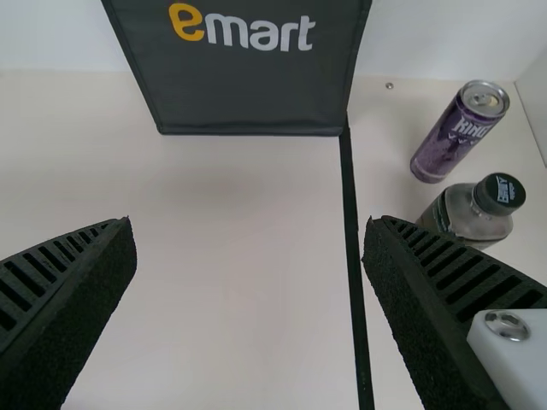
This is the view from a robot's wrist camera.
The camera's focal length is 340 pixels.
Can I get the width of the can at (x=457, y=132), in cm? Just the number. 5.6
